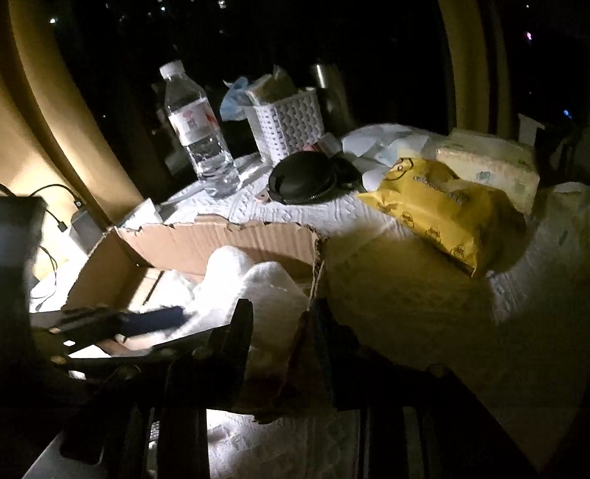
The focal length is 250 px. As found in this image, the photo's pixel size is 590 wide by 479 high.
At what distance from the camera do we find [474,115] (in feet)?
1.59

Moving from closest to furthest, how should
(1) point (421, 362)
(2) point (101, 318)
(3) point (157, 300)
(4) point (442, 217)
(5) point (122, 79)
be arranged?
(2) point (101, 318)
(1) point (421, 362)
(4) point (442, 217)
(3) point (157, 300)
(5) point (122, 79)

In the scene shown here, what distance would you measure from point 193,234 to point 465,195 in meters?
0.25

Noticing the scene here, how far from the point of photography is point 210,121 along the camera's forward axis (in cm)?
31.1

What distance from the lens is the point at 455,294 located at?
0.597ft

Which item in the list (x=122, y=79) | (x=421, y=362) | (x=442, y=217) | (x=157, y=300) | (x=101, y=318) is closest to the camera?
(x=101, y=318)

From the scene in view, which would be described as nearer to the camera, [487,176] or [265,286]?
[265,286]

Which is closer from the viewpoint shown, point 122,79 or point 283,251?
point 283,251

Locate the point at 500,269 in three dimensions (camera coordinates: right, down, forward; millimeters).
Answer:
(195, 29, 181)

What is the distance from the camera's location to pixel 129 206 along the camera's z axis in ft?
1.27

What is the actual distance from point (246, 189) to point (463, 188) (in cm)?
30.2

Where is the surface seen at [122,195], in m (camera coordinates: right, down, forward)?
(-0.301, -0.078, 0.365)

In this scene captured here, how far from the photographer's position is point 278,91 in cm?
33.8

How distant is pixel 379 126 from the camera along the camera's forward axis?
368 mm

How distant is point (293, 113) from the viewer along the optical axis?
0.35 metres

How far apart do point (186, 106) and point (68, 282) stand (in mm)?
362

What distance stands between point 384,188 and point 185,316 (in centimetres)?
21.1

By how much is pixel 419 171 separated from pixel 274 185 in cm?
16.5

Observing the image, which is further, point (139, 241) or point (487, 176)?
point (139, 241)

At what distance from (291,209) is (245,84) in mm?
225

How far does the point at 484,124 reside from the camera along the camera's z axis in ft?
1.62

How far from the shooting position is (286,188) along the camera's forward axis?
0.30 m

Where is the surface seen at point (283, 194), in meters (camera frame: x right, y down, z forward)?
(-0.014, -0.054, 0.300)
